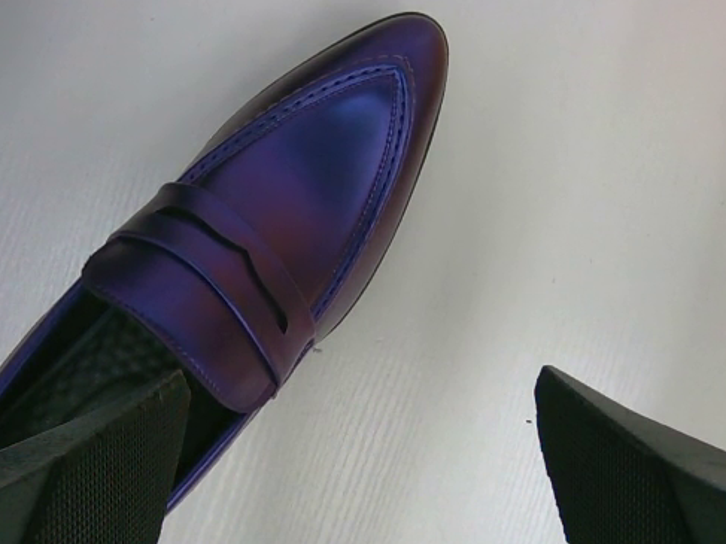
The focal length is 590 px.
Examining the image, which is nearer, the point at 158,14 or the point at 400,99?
the point at 400,99

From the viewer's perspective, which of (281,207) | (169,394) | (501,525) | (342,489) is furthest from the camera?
(501,525)

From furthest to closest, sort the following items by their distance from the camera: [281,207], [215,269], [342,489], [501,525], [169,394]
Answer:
[501,525], [342,489], [281,207], [215,269], [169,394]

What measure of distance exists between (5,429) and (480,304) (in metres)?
0.232

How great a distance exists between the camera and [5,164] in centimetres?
26.4

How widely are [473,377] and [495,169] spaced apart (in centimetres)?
11.5

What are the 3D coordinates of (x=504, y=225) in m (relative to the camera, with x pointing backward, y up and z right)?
(-0.323, 0.025, 0.078)

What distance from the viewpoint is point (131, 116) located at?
277 millimetres

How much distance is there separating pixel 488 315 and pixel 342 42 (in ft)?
0.520

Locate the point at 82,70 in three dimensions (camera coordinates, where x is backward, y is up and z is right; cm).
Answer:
(-27.2, 9.2, -12.8)

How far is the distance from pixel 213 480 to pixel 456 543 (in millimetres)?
141

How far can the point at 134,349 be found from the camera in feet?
0.817

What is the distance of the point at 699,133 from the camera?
1.157ft

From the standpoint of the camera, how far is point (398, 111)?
0.829 ft

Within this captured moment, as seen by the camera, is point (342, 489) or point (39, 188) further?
point (342, 489)

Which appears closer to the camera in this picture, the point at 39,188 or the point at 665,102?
the point at 39,188

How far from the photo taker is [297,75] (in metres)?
0.255

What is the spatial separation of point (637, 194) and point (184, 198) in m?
0.260

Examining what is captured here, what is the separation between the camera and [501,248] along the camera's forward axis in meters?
0.323

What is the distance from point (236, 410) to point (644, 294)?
0.838 feet

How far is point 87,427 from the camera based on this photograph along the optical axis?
10.2 cm

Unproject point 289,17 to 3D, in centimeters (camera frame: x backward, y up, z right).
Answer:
(-29.4, 12.5, -3.6)

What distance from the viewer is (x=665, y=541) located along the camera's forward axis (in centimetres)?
8.1
